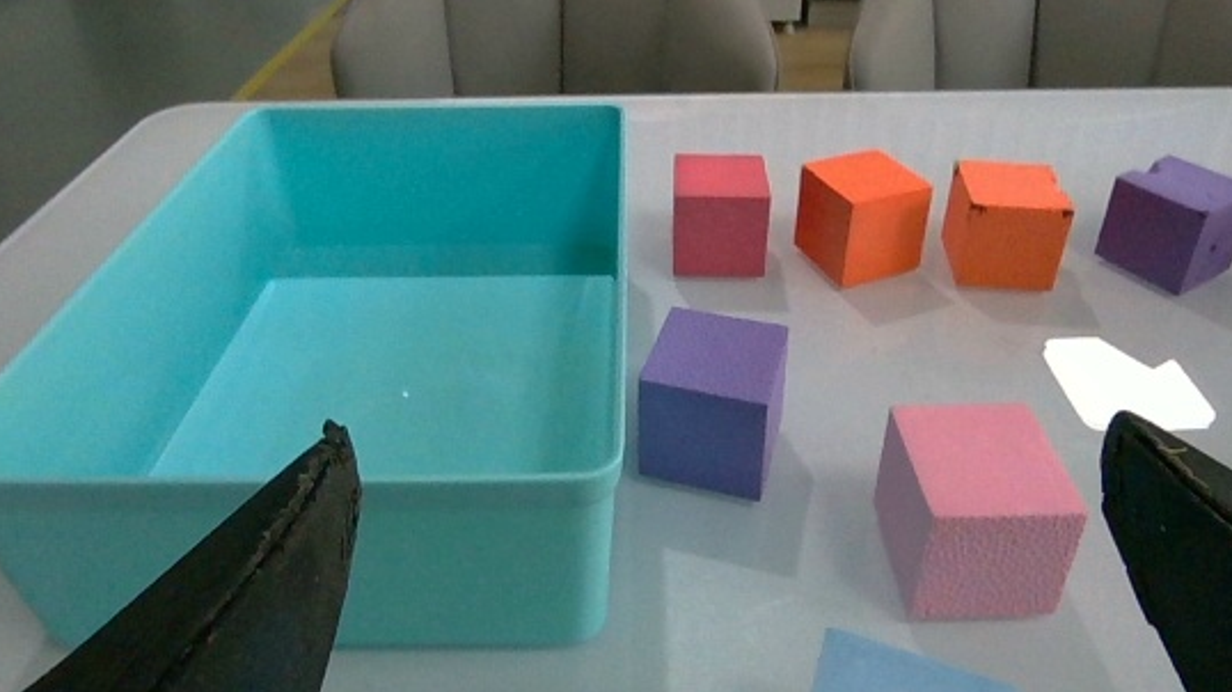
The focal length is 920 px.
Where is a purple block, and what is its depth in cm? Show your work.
Position in the image: (711, 383)
Opposite edges: (695, 484), (724, 317)
Apparent size = sqrt((724 - 695)^2 + (484 - 317)^2) = 169 px
True size: about 7.8 cm
Distance from the camera = focal length * true size / apparent size = 920 * 7.8 / 169 = 42.5 cm
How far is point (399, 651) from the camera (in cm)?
35.8
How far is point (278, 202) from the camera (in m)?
0.586
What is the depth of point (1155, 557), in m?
0.090
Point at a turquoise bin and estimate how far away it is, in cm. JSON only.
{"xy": [397, 273], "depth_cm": 58.6}
